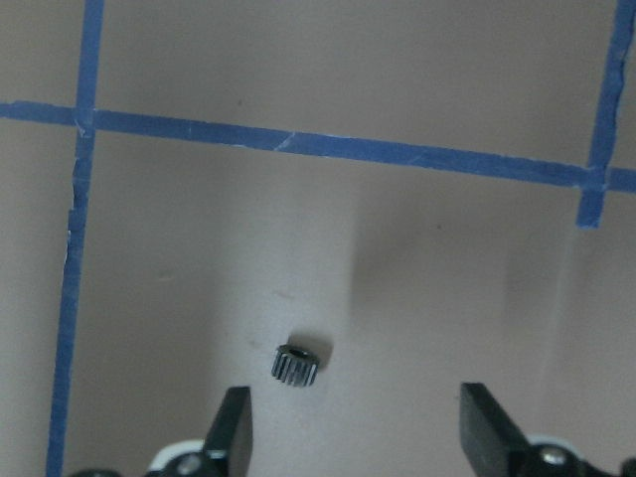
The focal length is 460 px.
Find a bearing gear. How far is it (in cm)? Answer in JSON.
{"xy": [296, 366], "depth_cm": 22.2}
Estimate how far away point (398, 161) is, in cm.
21.2
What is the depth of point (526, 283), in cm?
20.8
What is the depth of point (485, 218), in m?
0.208
